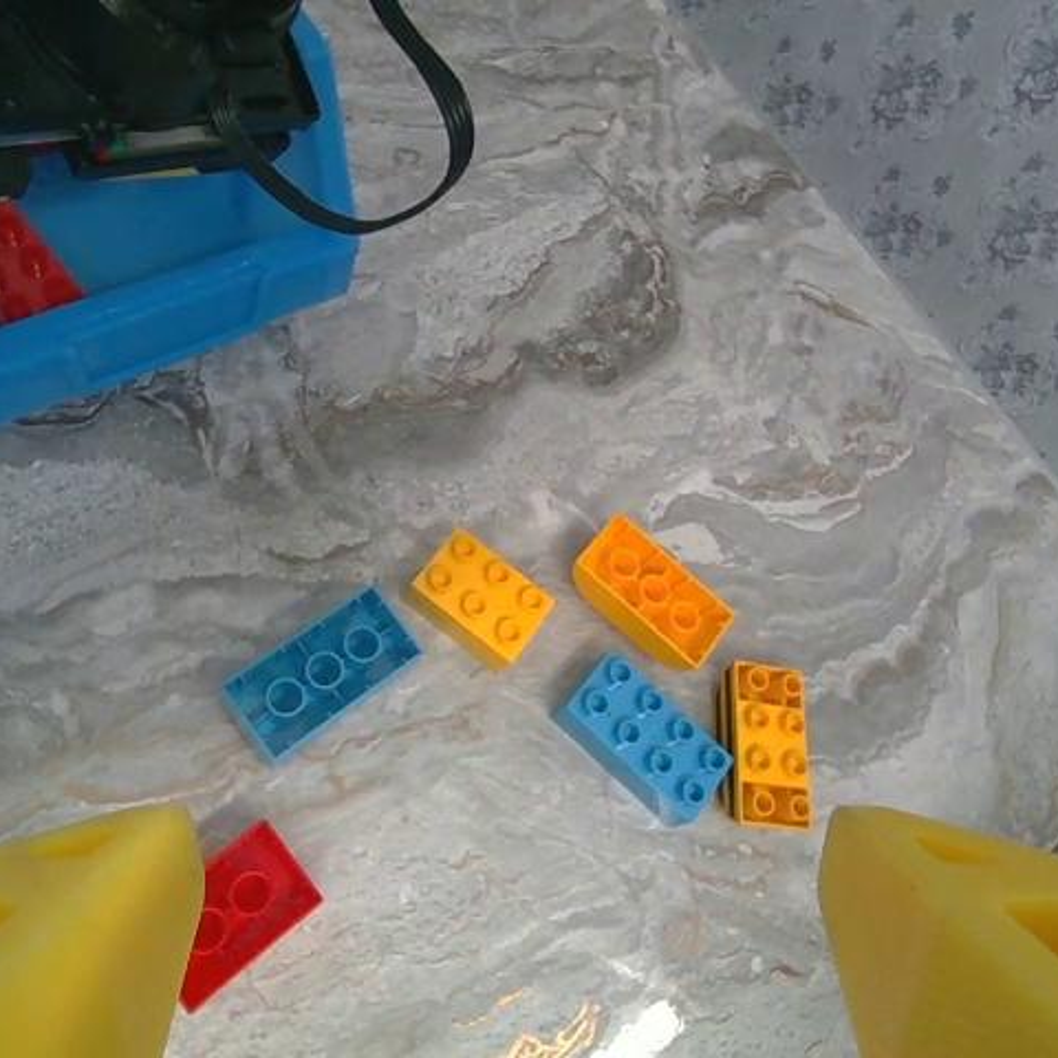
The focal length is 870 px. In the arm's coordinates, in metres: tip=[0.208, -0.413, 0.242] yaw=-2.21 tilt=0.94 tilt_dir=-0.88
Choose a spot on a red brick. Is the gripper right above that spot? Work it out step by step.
Red brick: at (247, 909)
Where the gripper would land: (304, 919)
Gap right in the picture: about -0.017 m
Gap up in the picture: about 0.002 m
Picture right, in the arm's axes = (cos(yaw), sin(yaw)) = (cos(-2.21), sin(-2.21)) = (-0.597, -0.803)
Picture up, in the arm's axes = (-sin(yaw), cos(yaw)) = (0.803, -0.597)
Move = gap right * picture right + gap up * picture up = -0.017 * (-0.597, -0.803) + 0.002 * (0.803, -0.597) = (0.012, 0.012) m
New position = tip + move = (0.208, -0.413) + (0.012, 0.012) = (0.220, -0.401) m
Distance to move = sqrt(0.012^2 + 0.012^2) = 0.017 m
Lined up (within 0.02 m)? 0.017 < 0.02, so yes
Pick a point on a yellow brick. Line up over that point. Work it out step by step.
Yellow brick: at (483, 598)
Where the gripper would land: (304, 919)
Gap right in the picture: about 0.055 m
Gap up in the picture: about 0.111 m
Picture right, in the arm's axes = (cos(yaw), sin(yaw)) = (cos(-2.21), sin(-2.21)) = (-0.597, -0.803)
Picture up, in the arm's axes = (-sin(yaw), cos(yaw)) = (0.803, -0.597)
Move = gap right * picture right + gap up * picture up = 0.055 * (-0.597, -0.803) + 0.111 * (0.803, -0.597) = (0.056, -0.110) m
New position = tip + move = (0.208, -0.413) + (0.056, -0.110) = (0.264, -0.523) m
Distance to move = sqrt(0.056^2 + (-0.110)^2) = 0.123 m
Lined up before moving (within 0.02 m)? 0.123 >= 0.02, so no
